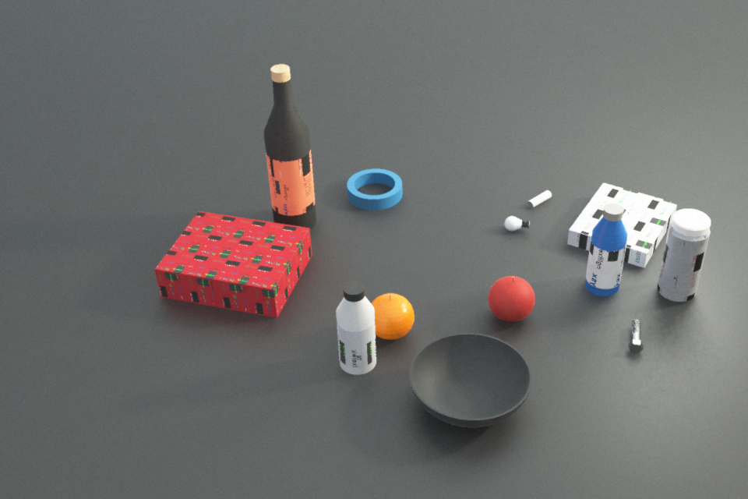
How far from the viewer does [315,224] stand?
1688mm

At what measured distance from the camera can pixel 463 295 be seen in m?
1.521

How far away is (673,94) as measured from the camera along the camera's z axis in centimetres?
202.4

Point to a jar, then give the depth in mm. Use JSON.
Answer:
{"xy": [683, 255], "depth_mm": 1431}

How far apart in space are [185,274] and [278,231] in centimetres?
17.4

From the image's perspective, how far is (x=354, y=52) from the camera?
2231 millimetres

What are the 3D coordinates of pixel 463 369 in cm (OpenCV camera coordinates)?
(13.1, 17.4, 137.7)

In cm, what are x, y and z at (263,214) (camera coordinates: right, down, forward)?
(-20.0, -6.3, 171.6)

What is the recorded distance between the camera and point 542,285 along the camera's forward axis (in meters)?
1.534

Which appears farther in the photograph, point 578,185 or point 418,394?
point 578,185

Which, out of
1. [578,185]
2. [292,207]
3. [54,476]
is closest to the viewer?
[54,476]

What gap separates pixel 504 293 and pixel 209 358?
0.455 meters

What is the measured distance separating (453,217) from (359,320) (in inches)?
16.97

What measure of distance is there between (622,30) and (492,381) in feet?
4.095

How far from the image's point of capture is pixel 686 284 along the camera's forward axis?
1.463 meters

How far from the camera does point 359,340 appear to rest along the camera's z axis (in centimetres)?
134.5

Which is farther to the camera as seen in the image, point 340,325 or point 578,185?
point 578,185

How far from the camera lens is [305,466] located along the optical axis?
4.113 ft
